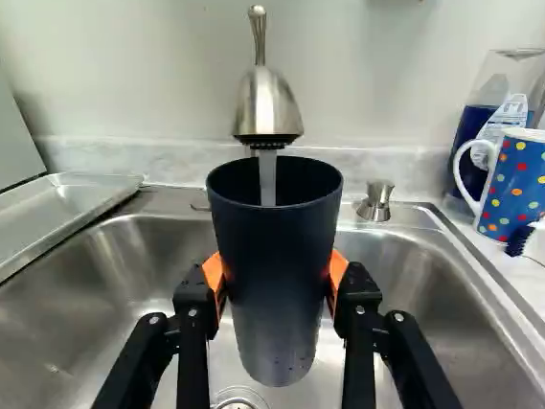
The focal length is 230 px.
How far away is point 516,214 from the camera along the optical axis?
0.291m

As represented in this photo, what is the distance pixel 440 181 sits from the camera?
1.408 feet

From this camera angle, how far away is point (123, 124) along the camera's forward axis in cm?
49.3

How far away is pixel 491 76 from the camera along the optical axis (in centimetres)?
36.8

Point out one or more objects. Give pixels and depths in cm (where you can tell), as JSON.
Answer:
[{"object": "metal tray", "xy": [49, 214], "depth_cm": 43.1}, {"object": "faucet", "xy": [267, 105], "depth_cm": 15.2}, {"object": "dark cup", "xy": [275, 306]}, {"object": "sink", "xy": [419, 261], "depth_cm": 32.6}, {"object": "blue dotted mug", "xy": [532, 180], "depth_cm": 27.0}, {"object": "small metal fitting", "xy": [376, 205], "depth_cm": 37.1}]

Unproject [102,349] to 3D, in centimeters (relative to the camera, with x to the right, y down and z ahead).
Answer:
(-28.4, 24.3, 37.2)

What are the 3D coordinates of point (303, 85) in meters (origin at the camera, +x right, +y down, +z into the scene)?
(0.054, -0.209, 0.414)

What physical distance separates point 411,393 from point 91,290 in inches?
17.88

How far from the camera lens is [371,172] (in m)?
0.442

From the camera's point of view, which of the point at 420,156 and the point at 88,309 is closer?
the point at 88,309

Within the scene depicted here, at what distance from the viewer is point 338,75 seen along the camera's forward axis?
0.400 m

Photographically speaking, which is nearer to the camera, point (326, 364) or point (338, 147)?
point (326, 364)

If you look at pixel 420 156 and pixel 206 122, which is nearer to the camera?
pixel 420 156

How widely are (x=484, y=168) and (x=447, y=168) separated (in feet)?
0.235

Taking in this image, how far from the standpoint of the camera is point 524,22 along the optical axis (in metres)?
0.332

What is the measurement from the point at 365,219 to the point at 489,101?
0.291m

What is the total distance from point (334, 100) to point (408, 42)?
0.134 meters

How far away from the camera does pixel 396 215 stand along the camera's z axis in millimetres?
387
